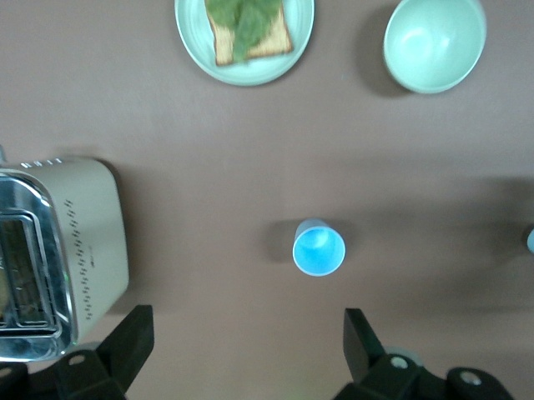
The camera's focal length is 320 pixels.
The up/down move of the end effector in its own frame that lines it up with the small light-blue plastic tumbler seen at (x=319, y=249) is 50 mm down.
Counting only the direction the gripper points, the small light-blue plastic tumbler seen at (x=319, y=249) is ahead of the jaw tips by 386 mm.
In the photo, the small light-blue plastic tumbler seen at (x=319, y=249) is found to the right of the gripper.
